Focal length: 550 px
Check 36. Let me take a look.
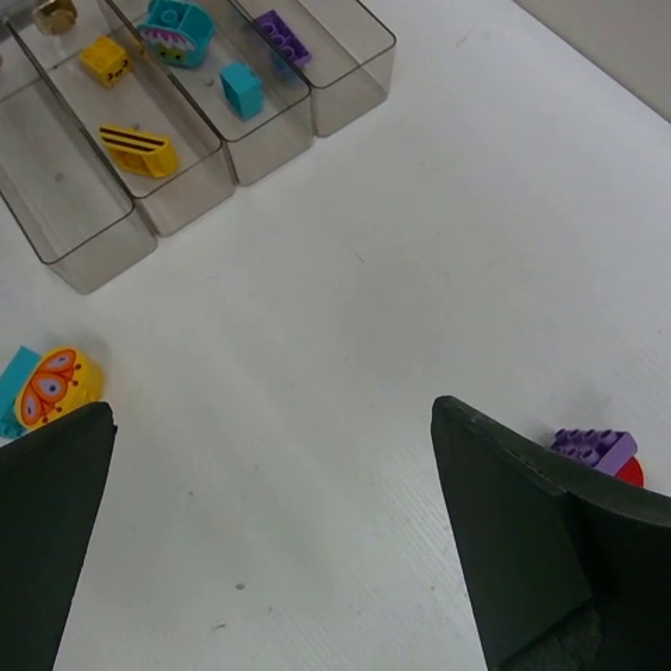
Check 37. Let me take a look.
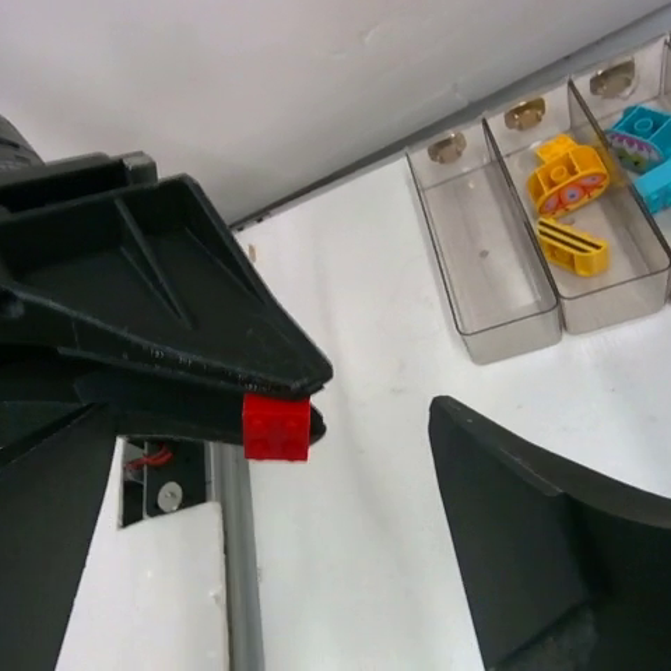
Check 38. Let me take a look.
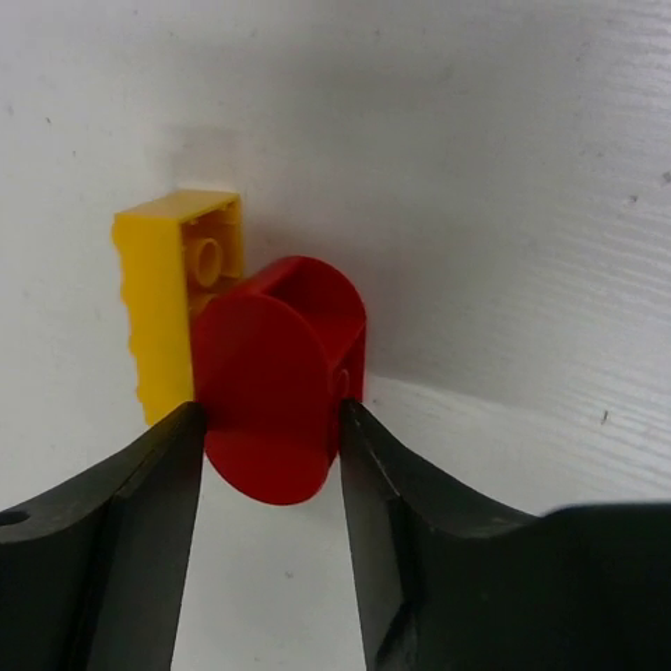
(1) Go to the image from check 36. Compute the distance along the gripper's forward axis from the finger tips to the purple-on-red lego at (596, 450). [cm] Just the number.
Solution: 7
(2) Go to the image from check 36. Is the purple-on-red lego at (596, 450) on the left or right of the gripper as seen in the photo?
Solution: right
